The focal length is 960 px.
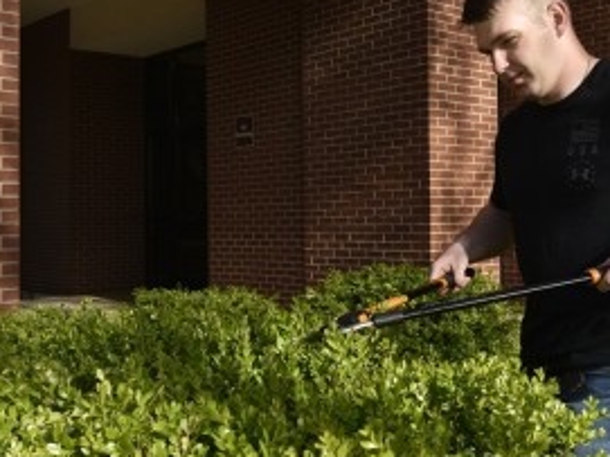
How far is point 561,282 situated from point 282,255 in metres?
8.15

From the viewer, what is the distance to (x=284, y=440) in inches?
80.2

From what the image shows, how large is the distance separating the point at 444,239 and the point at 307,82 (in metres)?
2.40

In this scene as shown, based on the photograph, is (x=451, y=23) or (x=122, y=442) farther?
(x=451, y=23)

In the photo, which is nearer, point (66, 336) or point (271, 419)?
point (271, 419)

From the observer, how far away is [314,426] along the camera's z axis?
2.07 m

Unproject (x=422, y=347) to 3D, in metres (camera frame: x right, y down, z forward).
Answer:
(0.54, 0.56, 4.57)

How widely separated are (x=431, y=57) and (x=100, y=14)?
7146 millimetres

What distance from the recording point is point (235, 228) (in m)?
11.4

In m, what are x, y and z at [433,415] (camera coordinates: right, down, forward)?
(0.31, 0.45, 2.33)

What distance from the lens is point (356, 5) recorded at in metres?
9.69

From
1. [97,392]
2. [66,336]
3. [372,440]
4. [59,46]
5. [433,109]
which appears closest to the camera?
[372,440]

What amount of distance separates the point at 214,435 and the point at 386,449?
40cm

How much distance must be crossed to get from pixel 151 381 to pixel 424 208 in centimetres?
647

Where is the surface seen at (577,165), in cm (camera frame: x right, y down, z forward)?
(75, -17, 281)

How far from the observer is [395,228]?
927cm

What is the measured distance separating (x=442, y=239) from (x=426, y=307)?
628cm

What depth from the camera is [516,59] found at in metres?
2.90

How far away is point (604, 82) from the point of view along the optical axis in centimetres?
284

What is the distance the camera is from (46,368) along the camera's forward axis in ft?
9.17

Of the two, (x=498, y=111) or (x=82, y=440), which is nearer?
(x=82, y=440)

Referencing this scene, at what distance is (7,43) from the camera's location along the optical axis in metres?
6.23

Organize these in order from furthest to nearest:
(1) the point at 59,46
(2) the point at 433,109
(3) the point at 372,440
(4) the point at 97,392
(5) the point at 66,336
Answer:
(1) the point at 59,46 > (2) the point at 433,109 > (5) the point at 66,336 > (4) the point at 97,392 > (3) the point at 372,440
